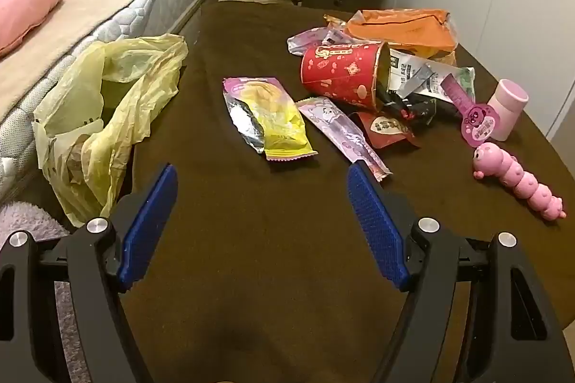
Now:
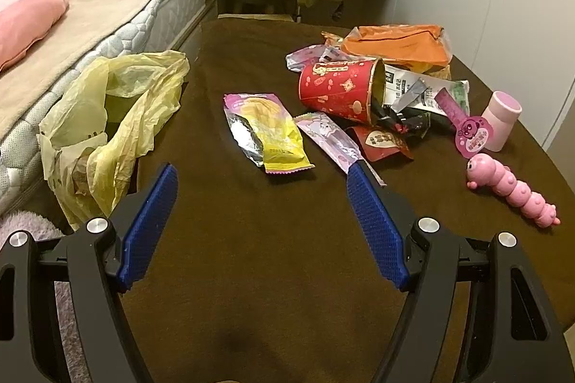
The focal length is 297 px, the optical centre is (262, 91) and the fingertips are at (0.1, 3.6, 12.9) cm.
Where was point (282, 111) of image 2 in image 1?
[283, 95]
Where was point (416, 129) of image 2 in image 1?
[422, 116]
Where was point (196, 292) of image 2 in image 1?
[196, 286]
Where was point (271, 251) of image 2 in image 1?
[273, 243]
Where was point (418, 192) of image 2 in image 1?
[425, 181]
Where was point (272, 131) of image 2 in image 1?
[273, 116]
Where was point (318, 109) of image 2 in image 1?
[321, 93]
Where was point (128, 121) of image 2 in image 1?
[123, 106]
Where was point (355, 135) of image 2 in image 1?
[359, 121]
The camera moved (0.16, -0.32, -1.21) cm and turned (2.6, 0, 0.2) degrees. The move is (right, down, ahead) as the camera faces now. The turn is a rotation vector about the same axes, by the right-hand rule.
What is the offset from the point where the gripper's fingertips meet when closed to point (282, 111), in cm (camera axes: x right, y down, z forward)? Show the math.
Match in image 1: (283, 95)
Lens distortion: small
With the camera's turn undone = (283, 95) rotated by (-2.6, 0, -0.2) degrees = (283, 108)
Shift in y = 108 - 111 = -3 px, too small to triangulate
Estimated depth ≈ 29.4 cm
Right of the camera = (x - centre x) * depth / focal length = (282 - 262) * 29.4 / 297 = 2.0 cm
Down from the camera = (y - centre y) * depth / focal length = (111 - 91) * 29.4 / 297 = 2.0 cm
From the fingertips = (right, down, depth) - fingertips = (2.0, 2.0, 29.4) - (0.1, 3.6, 12.9) = (1.9, -1.6, 16.5) cm
If I closed now, would that point be between the fingertips? no
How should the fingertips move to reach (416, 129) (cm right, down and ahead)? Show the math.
Match in image 1: (422, 116)
Lens distortion: too large to triangulate
Estimated depth ≈ 29.4 cm
Right of the camera ≈ 17.0 cm
Down from the camera ≈ 4.2 cm
From the fingertips = (right, down, depth) - fingertips = (17.0, 4.2, 29.4) - (0.1, 3.6, 12.9) = (16.9, 0.6, 16.5) cm
If I closed now, would that point be between the fingertips? no
